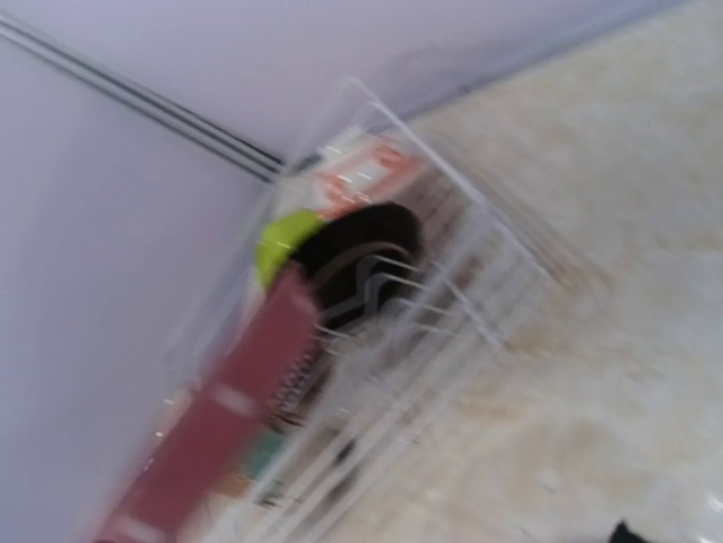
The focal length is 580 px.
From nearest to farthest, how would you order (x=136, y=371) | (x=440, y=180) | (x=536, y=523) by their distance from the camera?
1. (x=536, y=523)
2. (x=440, y=180)
3. (x=136, y=371)

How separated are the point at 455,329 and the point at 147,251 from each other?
1.699ft

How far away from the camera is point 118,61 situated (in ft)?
2.42

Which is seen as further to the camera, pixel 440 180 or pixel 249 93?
pixel 249 93

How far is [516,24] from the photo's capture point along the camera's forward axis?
52.1 cm

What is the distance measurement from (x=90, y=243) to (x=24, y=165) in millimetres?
142

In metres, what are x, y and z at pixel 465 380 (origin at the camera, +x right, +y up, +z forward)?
(0.086, -0.085, 0.443)

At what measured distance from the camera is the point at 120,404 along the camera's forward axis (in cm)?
75.9

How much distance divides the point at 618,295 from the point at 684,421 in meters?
0.10

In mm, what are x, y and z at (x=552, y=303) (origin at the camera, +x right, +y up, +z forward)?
(143, -23, 405)

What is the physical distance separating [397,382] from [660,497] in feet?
0.85

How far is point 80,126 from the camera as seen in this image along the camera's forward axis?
0.77 m

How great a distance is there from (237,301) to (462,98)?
47.4 centimetres

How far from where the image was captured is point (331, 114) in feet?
2.47

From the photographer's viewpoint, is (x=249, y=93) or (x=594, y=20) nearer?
(x=594, y=20)

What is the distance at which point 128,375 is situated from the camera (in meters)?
0.77

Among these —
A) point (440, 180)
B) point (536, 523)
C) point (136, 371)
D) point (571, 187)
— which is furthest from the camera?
point (136, 371)

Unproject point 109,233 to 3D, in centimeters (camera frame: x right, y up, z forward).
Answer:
(-35.0, 5.4, 77.9)

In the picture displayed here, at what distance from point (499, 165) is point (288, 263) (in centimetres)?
21.9

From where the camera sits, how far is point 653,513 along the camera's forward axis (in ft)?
0.94

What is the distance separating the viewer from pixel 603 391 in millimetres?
345

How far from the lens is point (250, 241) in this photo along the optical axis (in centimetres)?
91.0
